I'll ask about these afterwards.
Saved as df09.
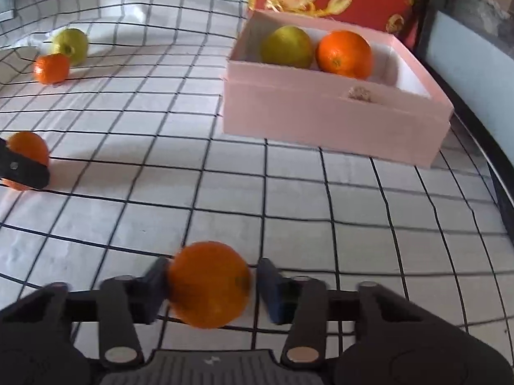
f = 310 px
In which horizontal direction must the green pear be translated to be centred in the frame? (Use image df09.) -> right
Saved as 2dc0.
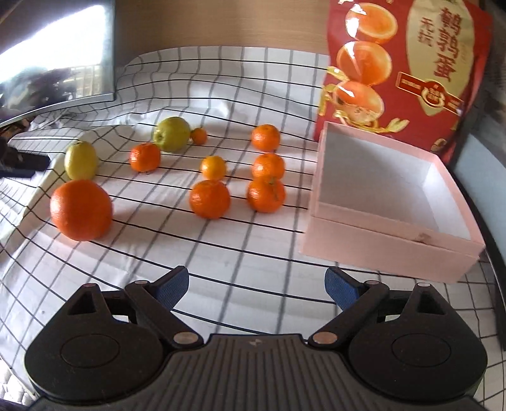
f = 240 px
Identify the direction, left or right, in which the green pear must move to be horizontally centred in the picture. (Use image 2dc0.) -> right
